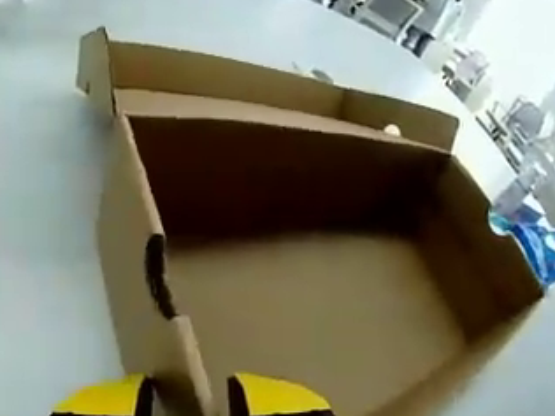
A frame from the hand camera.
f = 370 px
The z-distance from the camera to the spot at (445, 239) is 31.5cm.
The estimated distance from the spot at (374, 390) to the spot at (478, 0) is 629.1cm.
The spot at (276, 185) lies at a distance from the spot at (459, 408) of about 23.8cm.
